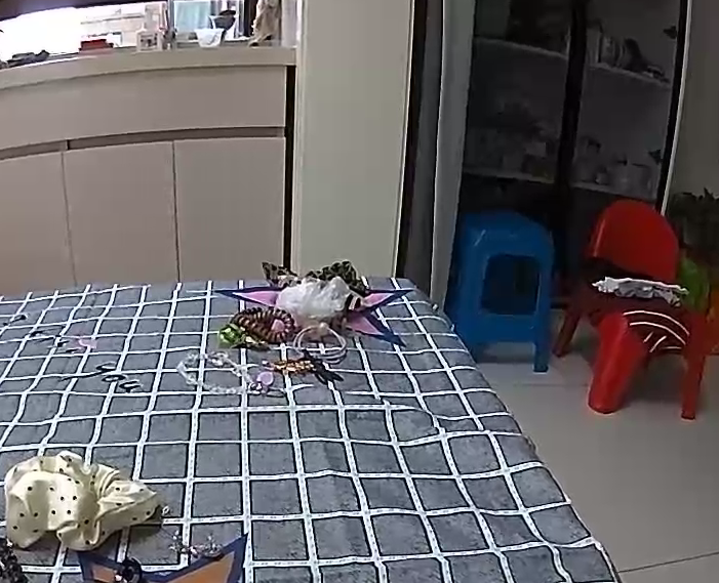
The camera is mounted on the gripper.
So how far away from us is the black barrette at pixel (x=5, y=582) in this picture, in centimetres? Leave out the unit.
30

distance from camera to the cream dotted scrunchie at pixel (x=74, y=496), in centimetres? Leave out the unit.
33

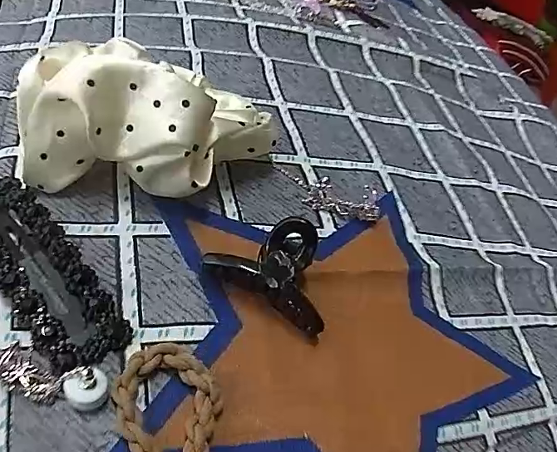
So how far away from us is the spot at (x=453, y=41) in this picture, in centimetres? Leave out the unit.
45

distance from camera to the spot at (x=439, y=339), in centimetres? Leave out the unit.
18

